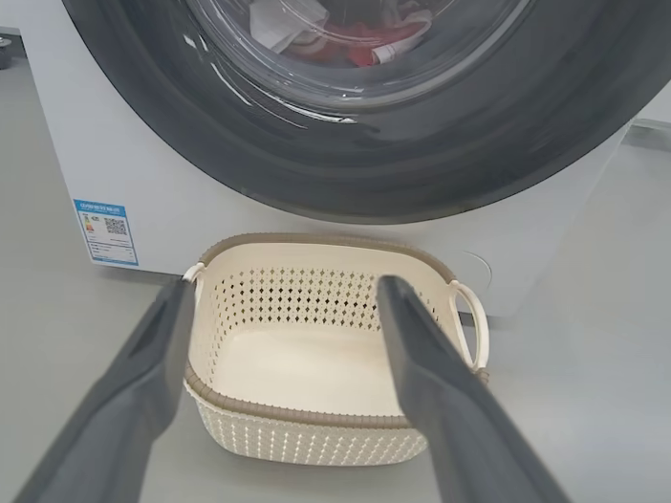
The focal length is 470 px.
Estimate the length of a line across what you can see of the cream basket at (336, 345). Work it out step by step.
Real size ~ 22.1 cm
Opposite edges: (336, 237), (336, 465)
Size in the image = 465 - 237 = 228 px
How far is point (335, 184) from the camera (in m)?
0.429
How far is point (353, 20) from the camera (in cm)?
43.2
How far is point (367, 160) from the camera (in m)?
0.411
